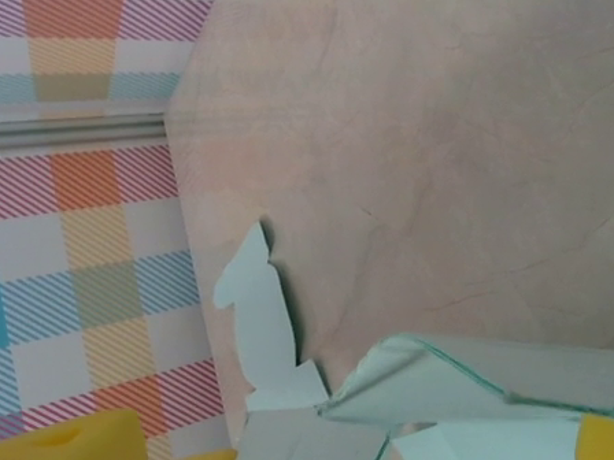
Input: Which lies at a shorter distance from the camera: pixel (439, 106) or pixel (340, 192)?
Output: Pixel (439, 106).
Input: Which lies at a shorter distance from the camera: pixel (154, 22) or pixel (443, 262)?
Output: Pixel (443, 262).
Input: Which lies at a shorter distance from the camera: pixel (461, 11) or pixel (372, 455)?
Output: Pixel (372, 455).
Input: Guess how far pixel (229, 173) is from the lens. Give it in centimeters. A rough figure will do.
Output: Around 58 cm.
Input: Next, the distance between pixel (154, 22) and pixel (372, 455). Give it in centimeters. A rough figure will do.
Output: Around 57 cm.
